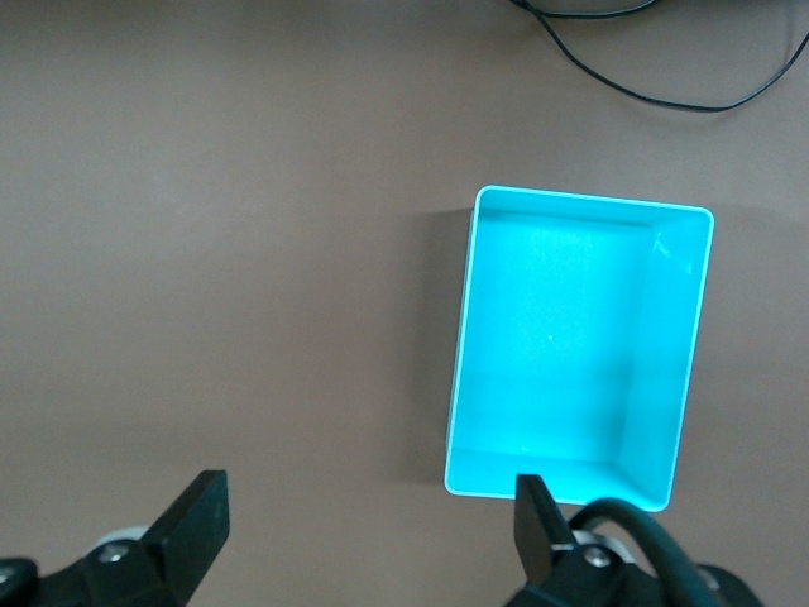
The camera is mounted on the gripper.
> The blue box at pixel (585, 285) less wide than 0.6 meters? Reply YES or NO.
YES
